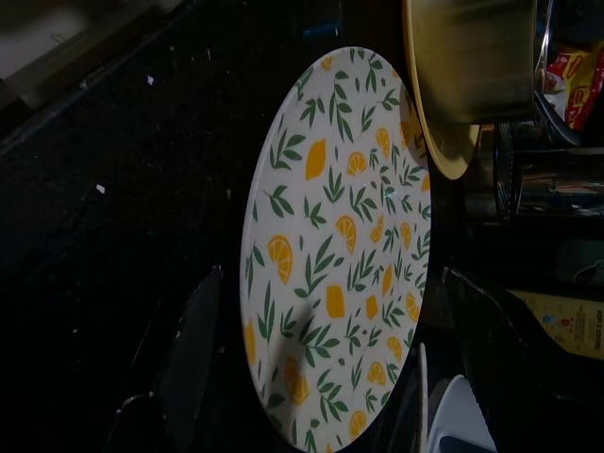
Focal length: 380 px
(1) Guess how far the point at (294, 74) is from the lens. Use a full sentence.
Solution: The distance from the camera to the point at (294, 74) comes out to 16.6 cm.
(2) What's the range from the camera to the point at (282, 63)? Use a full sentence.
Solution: From the viewpoint of this photo, the point at (282, 63) is 15.8 cm away.
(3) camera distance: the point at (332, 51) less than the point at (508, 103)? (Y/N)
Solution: Y
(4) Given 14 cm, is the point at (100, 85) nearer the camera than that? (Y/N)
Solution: Y
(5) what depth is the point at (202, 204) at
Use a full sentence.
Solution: The distance from the camera to the point at (202, 204) is 12.8 cm.
